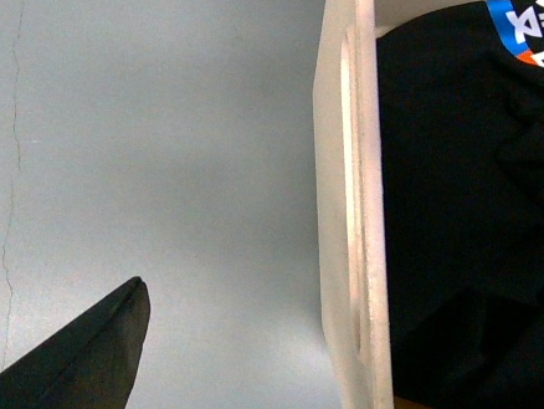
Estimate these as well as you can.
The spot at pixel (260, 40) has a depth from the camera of 31.4 centimetres.
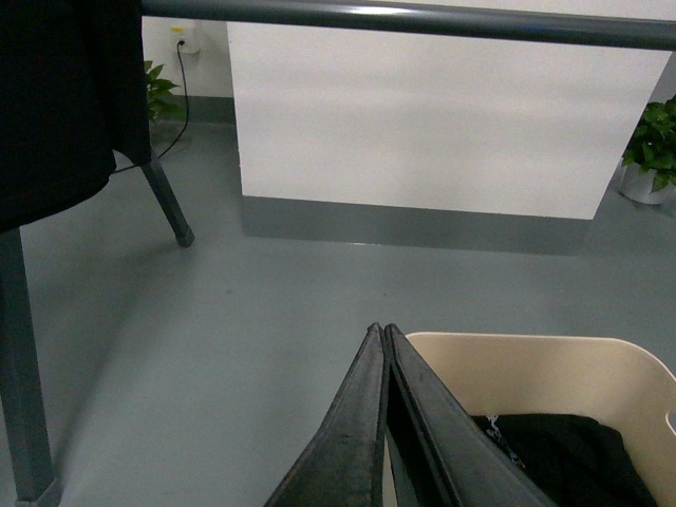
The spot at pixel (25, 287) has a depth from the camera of 49.0 centimetres.
